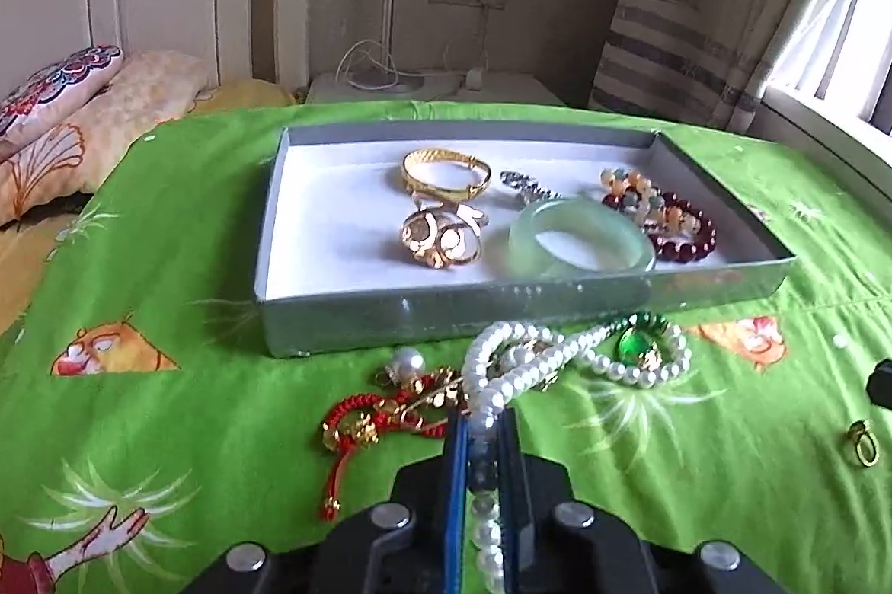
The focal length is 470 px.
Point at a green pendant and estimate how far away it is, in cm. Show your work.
Position in the image: (638, 349)
Opposite edges: (619, 339), (662, 361)
Span in the image = sqrt((662 - 619)^2 + (361 - 339)^2) = 48 px
Actual span: about 2.2 cm
Distance = focal length * actual span / span in the image = 470 * 2.2 / 48 = 21.5 cm
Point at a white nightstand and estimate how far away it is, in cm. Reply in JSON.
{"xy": [499, 88], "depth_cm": 90.2}
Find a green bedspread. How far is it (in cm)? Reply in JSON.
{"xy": [207, 439], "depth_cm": 14.6}
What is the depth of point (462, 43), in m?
0.940
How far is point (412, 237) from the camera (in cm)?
22.2
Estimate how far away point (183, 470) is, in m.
0.136
